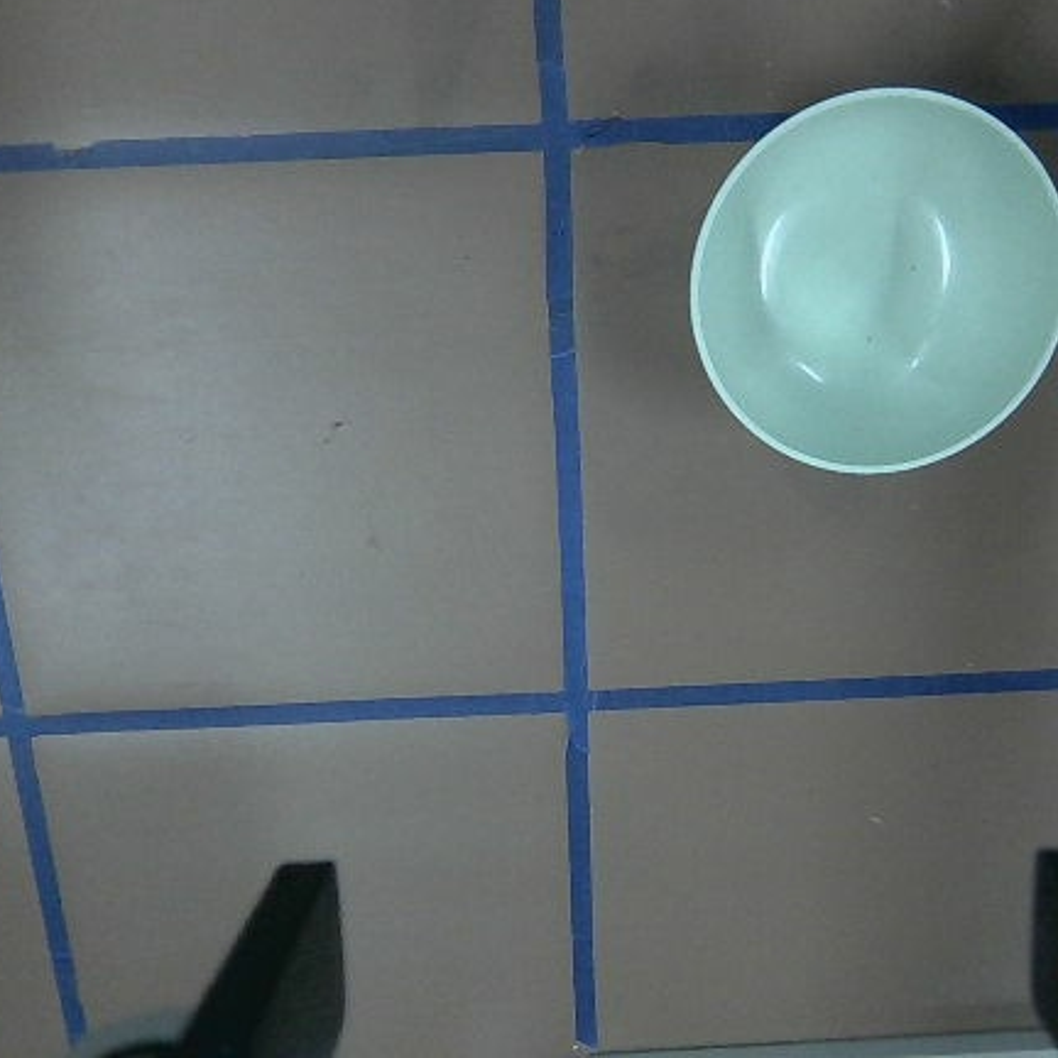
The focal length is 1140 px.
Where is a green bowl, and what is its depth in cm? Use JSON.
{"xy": [887, 263], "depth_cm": 45.1}
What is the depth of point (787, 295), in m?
0.453
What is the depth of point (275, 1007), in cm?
11.6
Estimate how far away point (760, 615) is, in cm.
49.6
